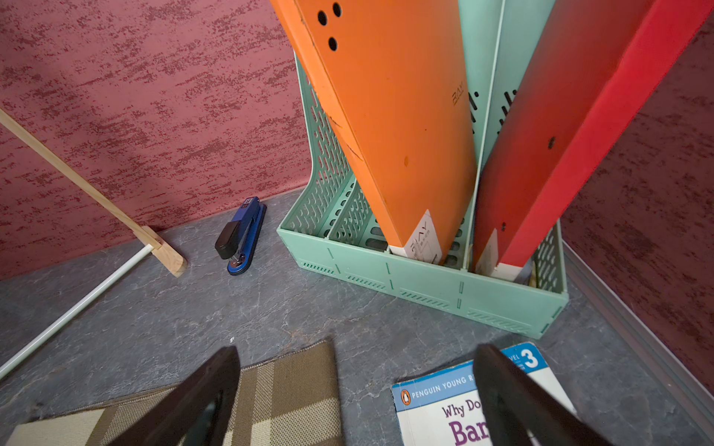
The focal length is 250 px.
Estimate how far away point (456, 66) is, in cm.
30.1
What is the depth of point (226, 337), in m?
0.37
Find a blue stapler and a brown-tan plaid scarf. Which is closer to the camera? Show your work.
Blue stapler: at (236, 242), depth ≈ 42.5 cm
Brown-tan plaid scarf: at (286, 407), depth ≈ 28.2 cm
Comparison: 28.2 < 42.5
Closer to the camera: brown-tan plaid scarf
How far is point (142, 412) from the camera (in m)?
0.32
